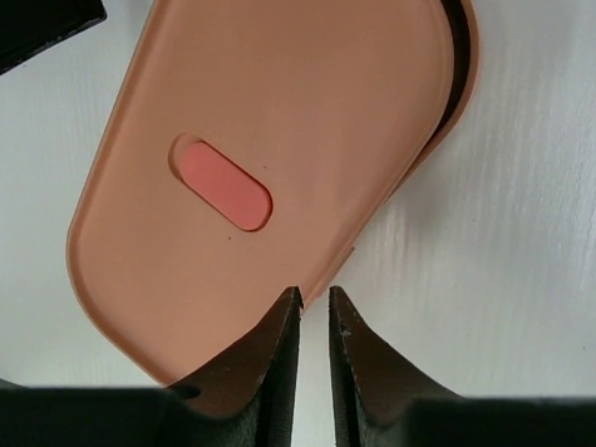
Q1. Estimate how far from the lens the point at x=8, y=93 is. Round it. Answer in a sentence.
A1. From the look of it, the point at x=8, y=93 is 28 cm from the camera.

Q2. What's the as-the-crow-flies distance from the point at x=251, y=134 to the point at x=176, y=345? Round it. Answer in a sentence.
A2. A string stretched from the point at x=251, y=134 to the point at x=176, y=345 would measure 10 cm.

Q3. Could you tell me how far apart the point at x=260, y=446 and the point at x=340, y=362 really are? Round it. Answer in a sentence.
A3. In the real scene, the point at x=260, y=446 and the point at x=340, y=362 are separated by 4 cm, point to point.

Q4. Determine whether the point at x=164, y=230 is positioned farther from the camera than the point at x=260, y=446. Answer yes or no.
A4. yes

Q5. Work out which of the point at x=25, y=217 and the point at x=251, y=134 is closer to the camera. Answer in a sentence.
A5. Depth-wise, of the point at x=25, y=217 and the point at x=251, y=134, the nearer is the point at x=251, y=134.

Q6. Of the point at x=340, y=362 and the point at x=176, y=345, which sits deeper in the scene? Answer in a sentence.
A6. Ranking the point at x=340, y=362 and the point at x=176, y=345 by depth, the farther comes out as the point at x=176, y=345.

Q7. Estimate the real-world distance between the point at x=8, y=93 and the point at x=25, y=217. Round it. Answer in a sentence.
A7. Going straight from the point at x=8, y=93 to the point at x=25, y=217 covers 7 cm.

